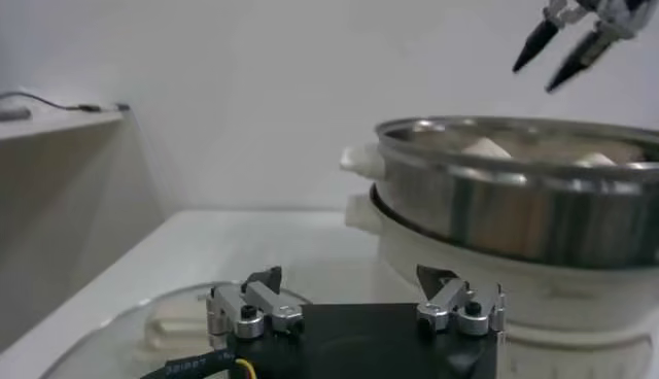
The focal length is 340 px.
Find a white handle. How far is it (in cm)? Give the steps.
Location: (362, 161)
Edges: (340, 162), (383, 162)
Span in the image = 383 - 340 = 43 px
True span: about 4.4 cm
Distance = focal length * true span / span in the image = 340 * 4.4 / 43 = 34.8 cm
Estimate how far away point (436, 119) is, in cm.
45.5
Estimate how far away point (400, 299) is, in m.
0.340
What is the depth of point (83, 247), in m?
0.801
